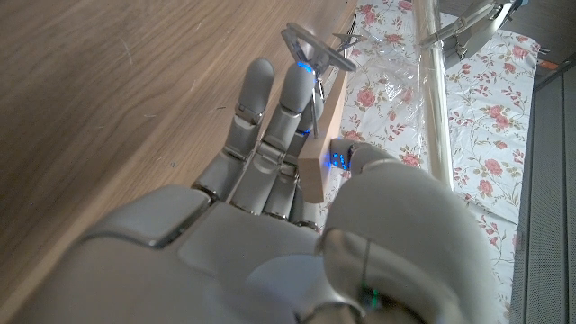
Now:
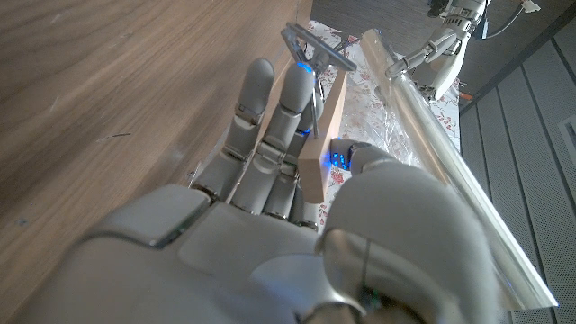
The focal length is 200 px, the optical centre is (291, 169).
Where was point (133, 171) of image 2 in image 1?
[224, 137]
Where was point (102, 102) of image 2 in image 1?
[213, 83]
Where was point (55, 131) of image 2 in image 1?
[191, 105]
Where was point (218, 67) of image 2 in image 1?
[282, 48]
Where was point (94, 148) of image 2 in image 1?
[206, 118]
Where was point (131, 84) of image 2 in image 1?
[229, 68]
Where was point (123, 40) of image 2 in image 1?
[228, 35]
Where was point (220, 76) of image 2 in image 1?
[283, 56]
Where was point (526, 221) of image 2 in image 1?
out of view
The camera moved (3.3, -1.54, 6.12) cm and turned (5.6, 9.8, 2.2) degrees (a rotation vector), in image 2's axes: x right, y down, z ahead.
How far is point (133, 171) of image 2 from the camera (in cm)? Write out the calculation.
Same point in image 1: (224, 137)
Lens distortion: small
With the camera's turn undone = (224, 137) rotated by (-5.6, -9.8, -2.2) degrees = (183, 159)
Disparity in x = 183 - 133 = 50 px
Pixels from centre = 183 - 291 = -108 px
Depth = (focal length * move right - pixels from centre * move ahead) / disparity = (200 * 3.3 - (-108) * 6.12) / 50 = (660 - (-660.96)) / 50 = 1320.96 / 50 = 26.4 cm
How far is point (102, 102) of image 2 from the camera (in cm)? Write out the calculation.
Same point in image 1: (213, 83)
Lens distortion: small, but non-square pixels can throw off triangulation
Depth ≈ 19.9 cm
